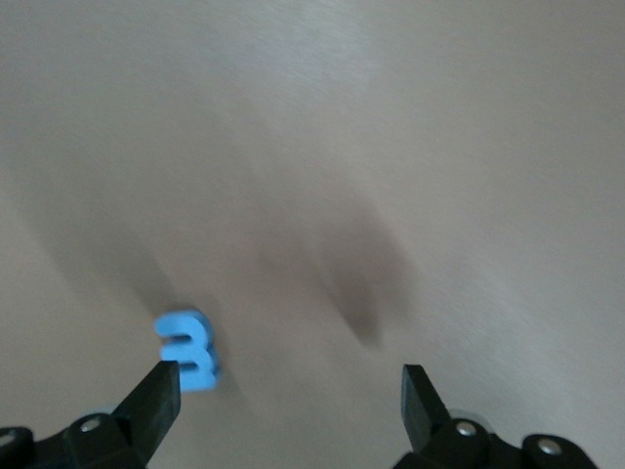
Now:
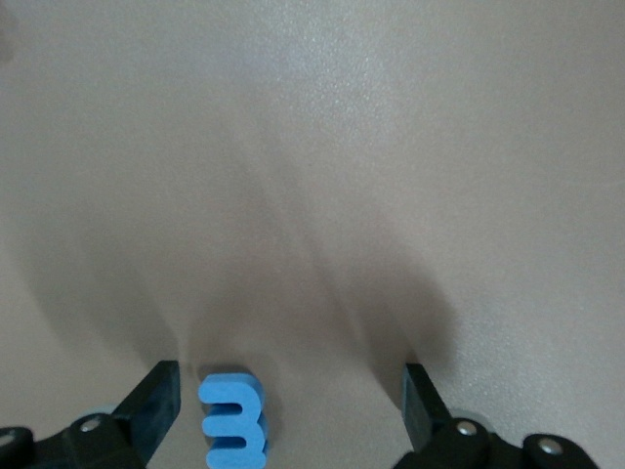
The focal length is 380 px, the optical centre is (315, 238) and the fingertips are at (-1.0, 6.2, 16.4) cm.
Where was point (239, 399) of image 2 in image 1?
[190, 332]
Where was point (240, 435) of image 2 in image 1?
[192, 360]
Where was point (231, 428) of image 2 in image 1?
[185, 355]
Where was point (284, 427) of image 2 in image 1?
[231, 353]
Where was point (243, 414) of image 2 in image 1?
[194, 344]
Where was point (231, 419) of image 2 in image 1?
[184, 348]
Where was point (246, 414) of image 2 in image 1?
[197, 344]
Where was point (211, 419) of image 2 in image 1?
[167, 348]
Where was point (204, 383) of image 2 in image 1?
[159, 319]
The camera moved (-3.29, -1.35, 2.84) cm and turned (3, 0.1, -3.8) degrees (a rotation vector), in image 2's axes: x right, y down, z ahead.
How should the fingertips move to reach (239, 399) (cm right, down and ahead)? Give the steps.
Same point in image 1: (190, 332)
Lens distortion: small
Corrected for the turn = (190, 332) rotated by (-3, -0.1, 3.8) degrees = (181, 345)
Parallax in x = 181 - 239 = -58 px
Pixels from centre = 181 - 315 = -134 px
Depth = (focal length × move right - pixels from centre × move ahead) / parallax = (380 × (-3.29) - (-134) × 2.84) / (-58) = (-1250.2 - (-380.56)) / (-58) = -869.64 / (-58) = 15.0 cm
Right of the camera = (x - centre x) × depth / focal length = (239 - 315) × 15.0 / 380 = -3.0 cm
Down from the camera = (y - centre y) × depth / focal length = (399 - 238) × 15.0 / 380 = 6.4 cm
Offset = (right, down, depth) - fingertips = (-3.0, 6.4, 15.0) - (-1.0, 6.2, 16.4) = (-2.0, 0.2, -1.4) cm
Between the fingers? yes
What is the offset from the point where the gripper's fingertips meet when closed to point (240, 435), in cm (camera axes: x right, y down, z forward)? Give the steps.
Same point in image 1: (192, 360)
Lens distortion: small
Corrected for the turn = (192, 360) rotated by (-3, -0.1, 3.8) degrees = (180, 374)
Parallax in y = 374 - 435 = -61 px
Pixels from centre = 374 - 238 = 136 px
Depth = (focal length × move down - pixels from centre × move ahead) / parallax = (380 × (-1.35) - 136 × 2.84) / (-61) = (-513 - 386.24) / (-61) = -899.24 / (-61) = 14.7 cm
Right of the camera = (x - centre x) × depth / focal length = (240 - 315) × 14.7 / 380 = -2.9 cm
Down from the camera = (y - centre y) × depth / focal length = (435 - 238) × 14.7 / 380 = 7.6 cm
Offset = (right, down, depth) - fingertips = (-2.9, 7.6, 14.7) - (-1.0, 6.2, 16.4) = (-1.9, 1.4, -1.7) cm
Between the fingers? maybe
